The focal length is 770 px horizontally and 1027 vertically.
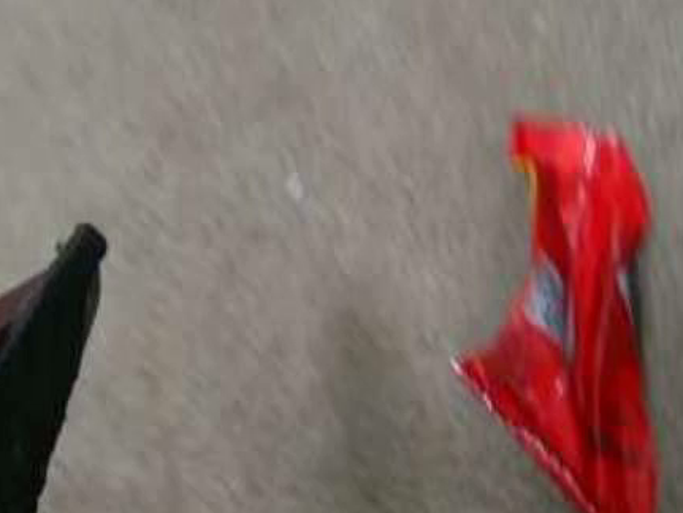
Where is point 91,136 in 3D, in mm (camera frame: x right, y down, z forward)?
(-73, -26, 228)

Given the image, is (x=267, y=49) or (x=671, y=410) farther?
(x=267, y=49)

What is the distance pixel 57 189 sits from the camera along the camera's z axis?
22.5cm

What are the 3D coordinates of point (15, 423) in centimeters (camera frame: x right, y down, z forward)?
(-4.1, 1.6, 9.8)

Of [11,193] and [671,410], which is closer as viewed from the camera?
[671,410]

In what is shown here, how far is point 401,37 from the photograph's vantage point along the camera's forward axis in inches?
8.62

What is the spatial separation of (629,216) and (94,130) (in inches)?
5.91

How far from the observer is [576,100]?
20.4cm

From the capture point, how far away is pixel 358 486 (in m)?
0.19

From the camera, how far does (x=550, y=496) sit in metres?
0.18

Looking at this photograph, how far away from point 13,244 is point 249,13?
0.08 m

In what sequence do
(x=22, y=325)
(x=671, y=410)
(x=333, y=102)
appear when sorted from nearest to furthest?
1. (x=22, y=325)
2. (x=671, y=410)
3. (x=333, y=102)

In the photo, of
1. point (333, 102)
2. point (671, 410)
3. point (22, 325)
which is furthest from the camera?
point (333, 102)

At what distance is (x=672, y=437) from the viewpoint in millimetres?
177

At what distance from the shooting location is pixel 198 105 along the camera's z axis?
0.736 feet

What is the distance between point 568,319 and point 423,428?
0.04 meters

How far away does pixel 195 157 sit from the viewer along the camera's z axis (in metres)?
0.22

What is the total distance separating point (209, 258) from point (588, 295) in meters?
0.10

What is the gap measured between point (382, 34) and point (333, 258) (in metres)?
0.05

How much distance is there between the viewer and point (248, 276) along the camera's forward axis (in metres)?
0.21

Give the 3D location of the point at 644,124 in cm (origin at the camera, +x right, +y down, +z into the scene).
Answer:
(7.9, -2.6, 19.7)

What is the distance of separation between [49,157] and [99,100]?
19mm

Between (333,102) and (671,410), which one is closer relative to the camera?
(671,410)
